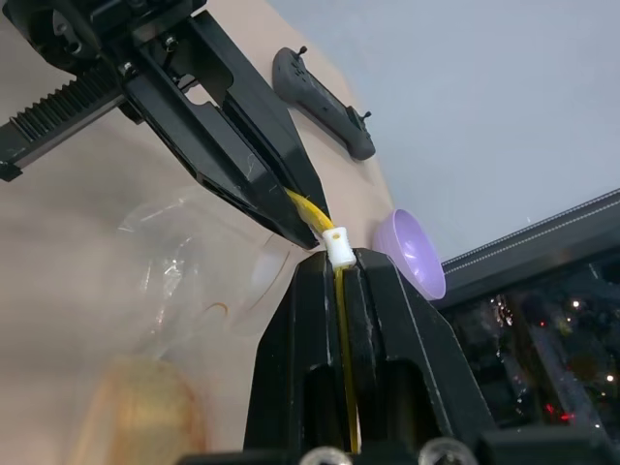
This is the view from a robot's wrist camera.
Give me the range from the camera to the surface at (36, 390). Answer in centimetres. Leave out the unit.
16.2
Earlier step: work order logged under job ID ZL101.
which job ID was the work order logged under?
job ID ZL101
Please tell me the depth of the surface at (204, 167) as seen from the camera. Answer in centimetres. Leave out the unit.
10.4
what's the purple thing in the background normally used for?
It looks like a bowl or cup, normally used for holding food or drink.
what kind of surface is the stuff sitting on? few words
a light beige tabletop
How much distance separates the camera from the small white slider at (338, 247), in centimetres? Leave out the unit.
8.4
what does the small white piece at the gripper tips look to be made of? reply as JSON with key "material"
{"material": "plastic"}
